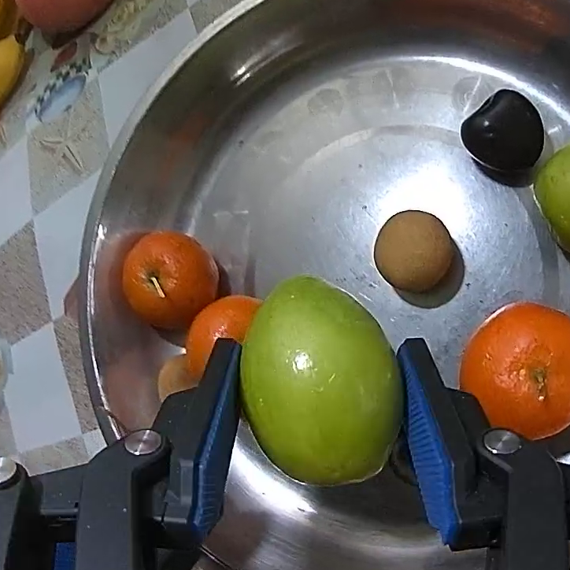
- Can you tell how far the oranges is from the camera? No need to be exact. Tell me briefly.
- Along the camera's viewing axis, the oranges is 4 inches out.
- 0.88 inches wide hole, the green fruit pass or not
(Y/N)
- N
